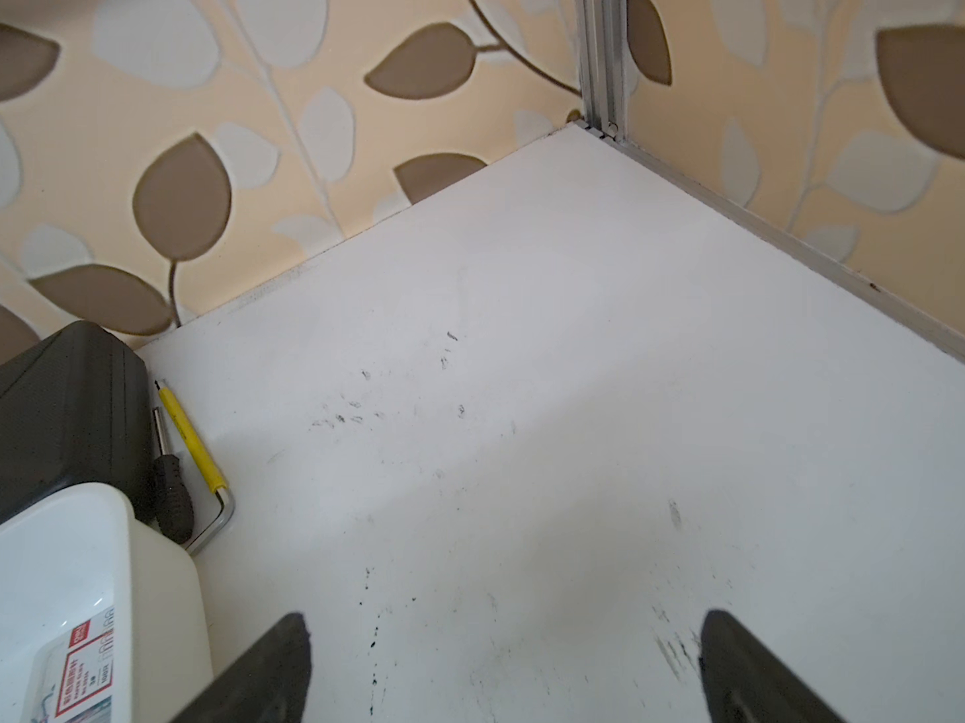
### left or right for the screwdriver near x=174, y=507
Left

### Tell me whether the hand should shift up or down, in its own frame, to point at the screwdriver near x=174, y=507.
Down

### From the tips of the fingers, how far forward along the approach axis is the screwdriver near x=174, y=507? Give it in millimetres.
166 mm

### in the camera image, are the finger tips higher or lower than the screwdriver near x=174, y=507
Lower

